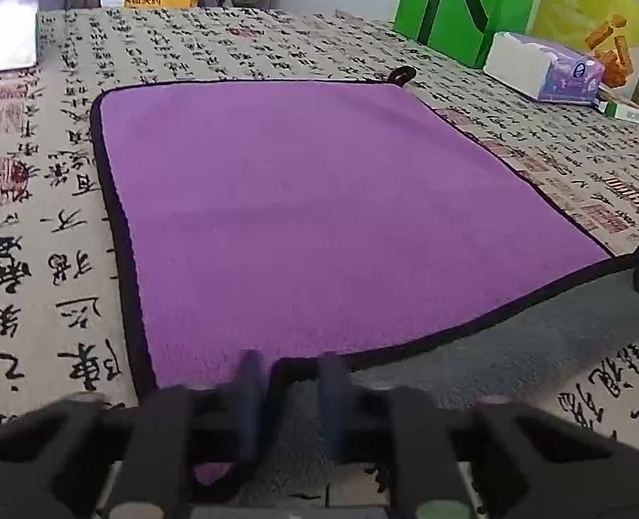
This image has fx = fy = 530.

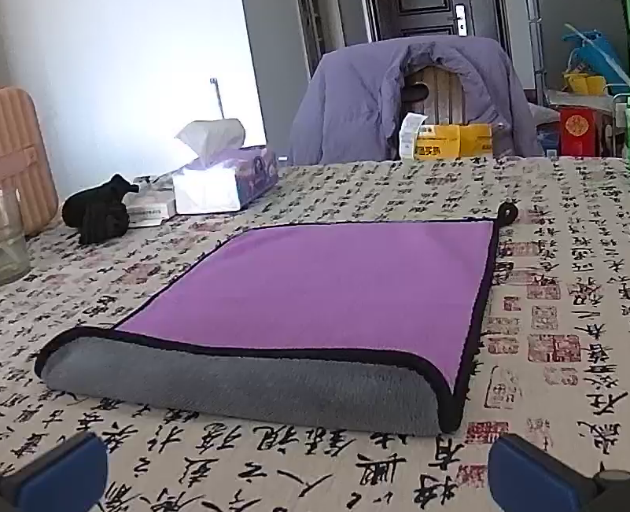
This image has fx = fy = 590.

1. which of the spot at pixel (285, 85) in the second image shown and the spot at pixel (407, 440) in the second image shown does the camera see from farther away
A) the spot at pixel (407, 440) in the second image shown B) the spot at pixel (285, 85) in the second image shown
B
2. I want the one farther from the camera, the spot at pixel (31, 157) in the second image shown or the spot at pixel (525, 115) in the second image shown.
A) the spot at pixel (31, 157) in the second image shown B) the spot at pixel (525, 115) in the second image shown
B
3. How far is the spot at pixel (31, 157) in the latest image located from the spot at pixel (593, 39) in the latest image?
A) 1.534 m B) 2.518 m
B
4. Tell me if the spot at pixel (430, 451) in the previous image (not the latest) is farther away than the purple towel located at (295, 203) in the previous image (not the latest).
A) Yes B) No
B
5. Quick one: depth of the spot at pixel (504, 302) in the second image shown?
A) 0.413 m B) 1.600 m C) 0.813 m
A
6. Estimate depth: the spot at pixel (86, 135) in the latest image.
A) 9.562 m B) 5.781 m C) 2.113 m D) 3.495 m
D
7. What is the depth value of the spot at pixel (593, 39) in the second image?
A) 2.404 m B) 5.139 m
A
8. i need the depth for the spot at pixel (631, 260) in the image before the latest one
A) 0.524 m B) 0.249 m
B
